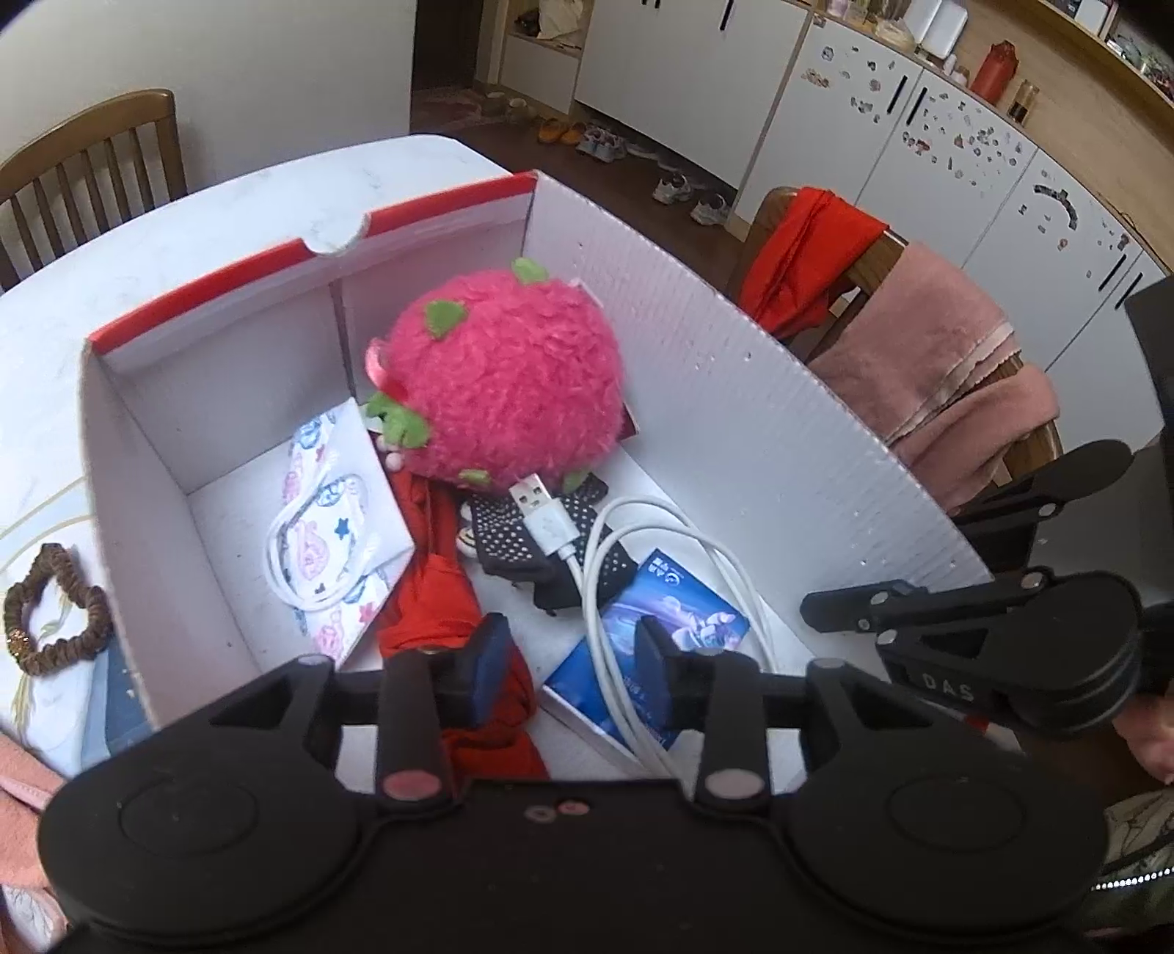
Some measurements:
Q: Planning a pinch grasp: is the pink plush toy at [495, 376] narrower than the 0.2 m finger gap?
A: Yes.
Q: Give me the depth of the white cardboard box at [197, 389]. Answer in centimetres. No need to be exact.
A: 17 cm or so.
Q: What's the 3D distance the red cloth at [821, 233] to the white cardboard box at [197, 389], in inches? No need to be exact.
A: The distance is about 21 in.
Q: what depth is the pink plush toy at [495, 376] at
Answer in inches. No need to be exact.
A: 6 in or so.
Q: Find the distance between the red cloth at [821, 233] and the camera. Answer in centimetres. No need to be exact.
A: It's 46 cm away.
